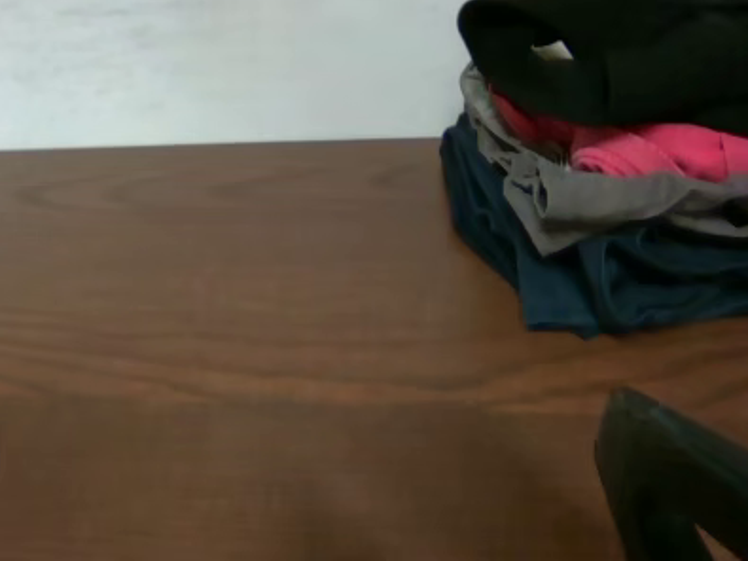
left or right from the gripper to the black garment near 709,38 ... Right
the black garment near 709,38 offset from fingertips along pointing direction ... 27.2 centimeters
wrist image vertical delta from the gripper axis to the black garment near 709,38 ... 2.2 centimeters up
